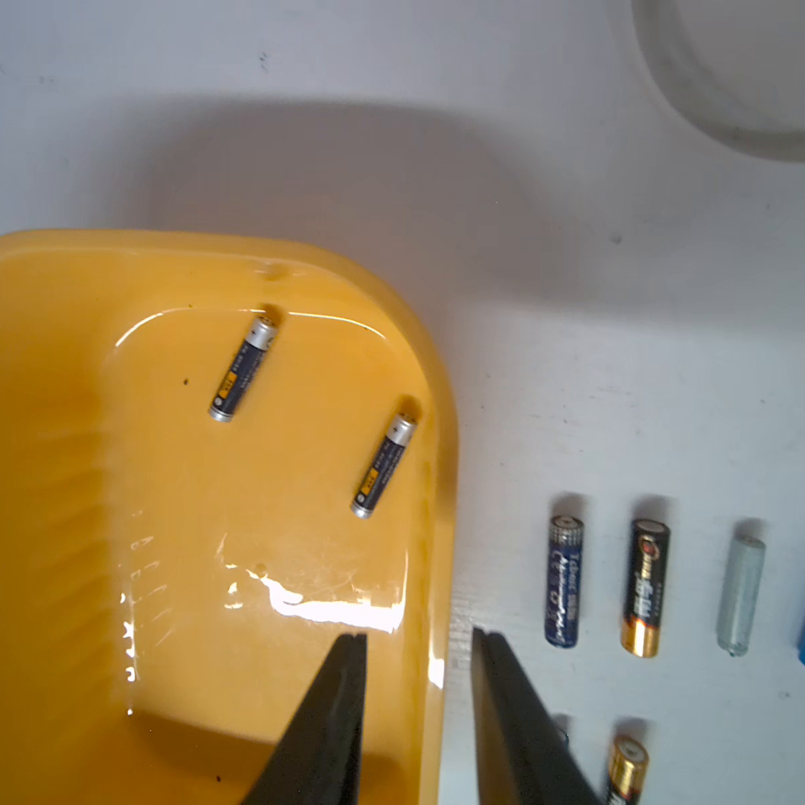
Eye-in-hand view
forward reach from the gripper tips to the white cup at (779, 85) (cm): 12.3
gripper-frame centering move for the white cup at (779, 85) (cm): right 12.6; up 10.9
